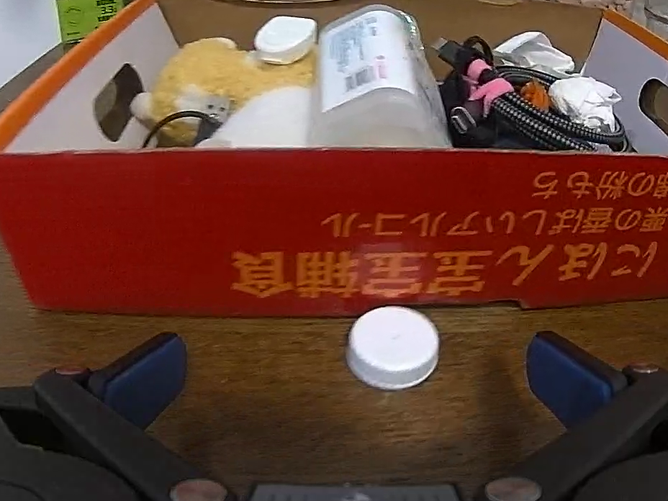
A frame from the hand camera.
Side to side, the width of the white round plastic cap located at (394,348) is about 3.0 centimeters.
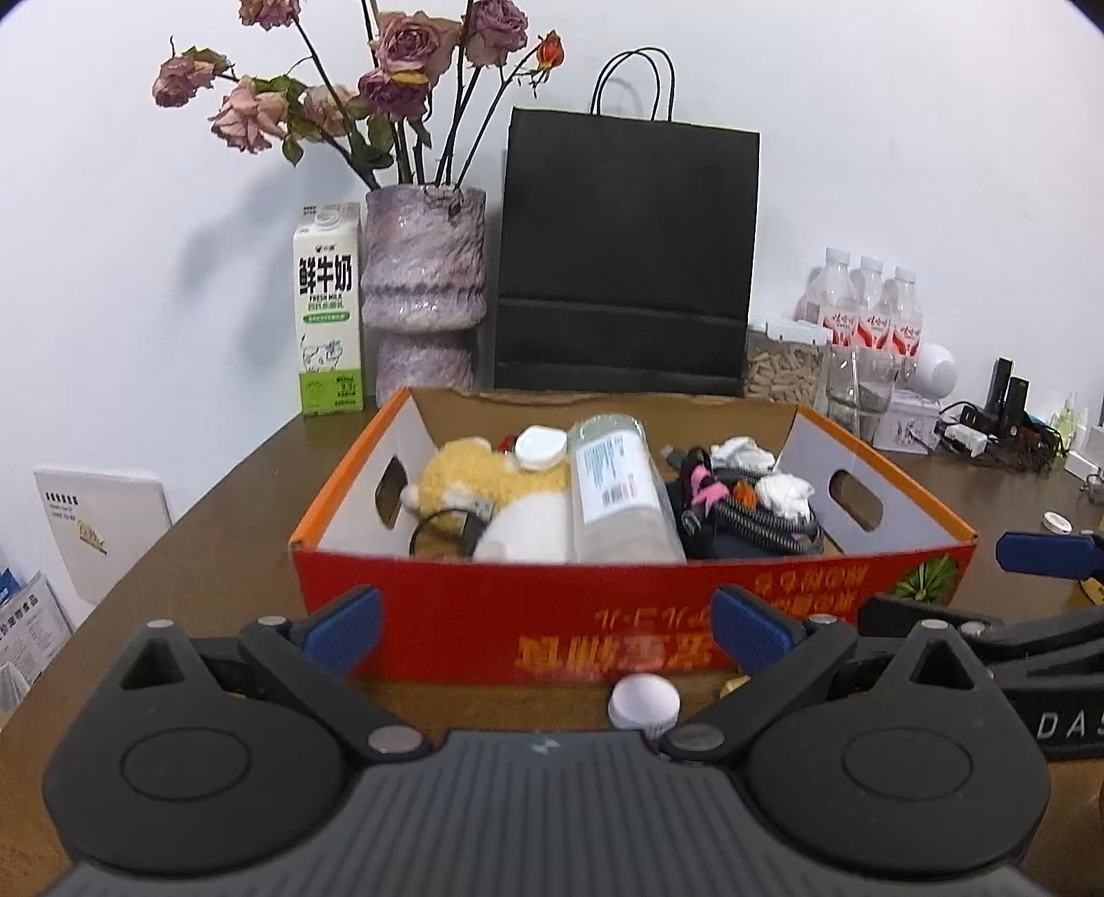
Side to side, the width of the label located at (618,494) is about 3.6 centimeters.
